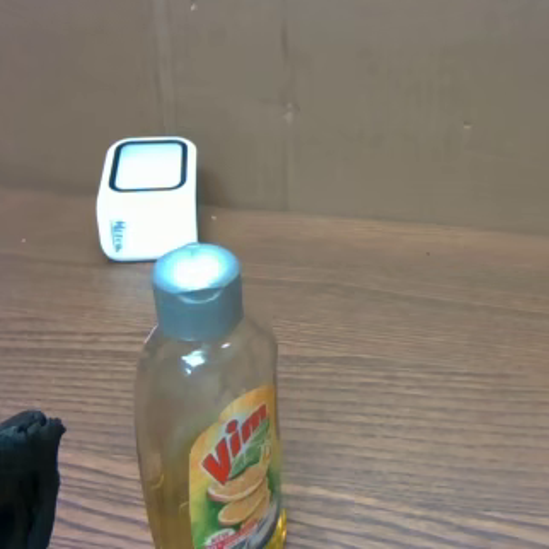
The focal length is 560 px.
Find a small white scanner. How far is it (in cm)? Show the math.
Pixel: (147, 179)
Endpoints: (98, 198), (195, 198)
Size in pixels = 195 - 98 = 97 px
Physical size ≈ 8.8 cm
Depth = focal length * physical size / size in pixels = 560 * 8.8 / 97 = 50.8 cm
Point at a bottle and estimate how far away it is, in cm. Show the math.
Pixel: (205, 381)
Endpoints: (135, 401), (275, 394)
Size in pixels = sqrt((275 - 135)^2 + (401 - 394)^2) = 140 px
Physical size ≈ 5.3 cm
Depth = focal length * physical size / size in pixels = 560 * 5.3 / 140 = 21.2 cm
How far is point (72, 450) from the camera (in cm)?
32.2
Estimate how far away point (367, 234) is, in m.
0.60
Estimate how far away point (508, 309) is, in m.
0.47
